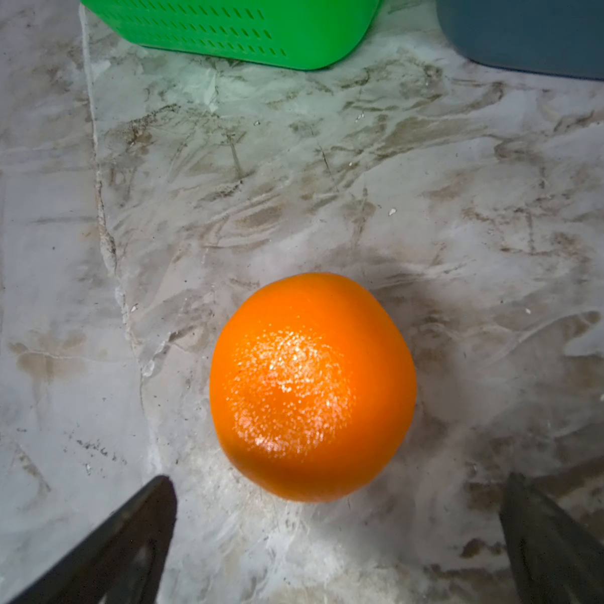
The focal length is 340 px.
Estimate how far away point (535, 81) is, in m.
0.171
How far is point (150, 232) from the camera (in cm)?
20.6
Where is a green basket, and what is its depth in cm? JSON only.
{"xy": [300, 34], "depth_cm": 17.5}
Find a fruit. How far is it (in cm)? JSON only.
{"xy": [313, 374], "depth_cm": 11.0}
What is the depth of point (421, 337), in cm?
15.4
